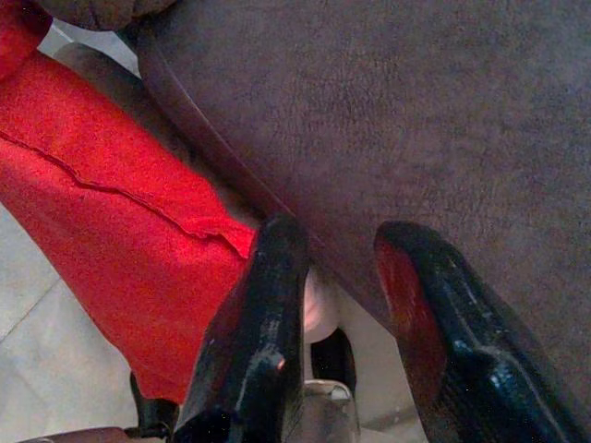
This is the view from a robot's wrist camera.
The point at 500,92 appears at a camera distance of 212 mm.
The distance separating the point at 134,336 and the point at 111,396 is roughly 480 mm.
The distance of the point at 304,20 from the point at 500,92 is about 127 mm.
